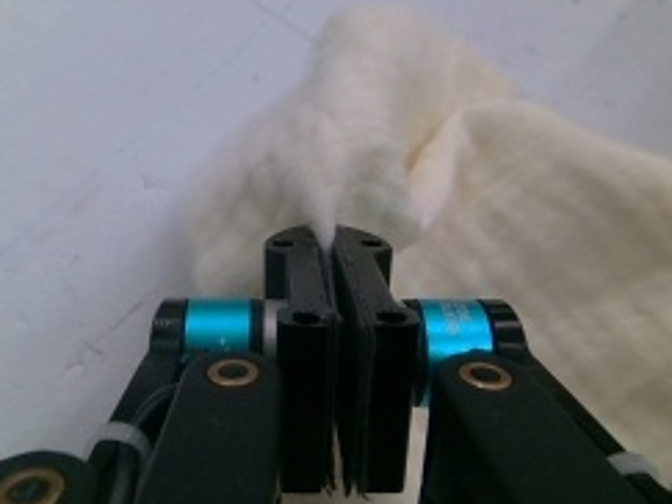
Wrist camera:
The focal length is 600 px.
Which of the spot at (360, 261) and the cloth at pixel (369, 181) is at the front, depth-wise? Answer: The spot at (360, 261)
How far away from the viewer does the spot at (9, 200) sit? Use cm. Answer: 14.8 centimetres
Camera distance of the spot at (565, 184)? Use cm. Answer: 15.5 centimetres
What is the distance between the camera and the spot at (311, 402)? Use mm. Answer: 80 millimetres
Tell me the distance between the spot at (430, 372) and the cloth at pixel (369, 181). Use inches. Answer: 2.5 inches
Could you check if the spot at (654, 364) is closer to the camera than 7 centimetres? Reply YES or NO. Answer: NO
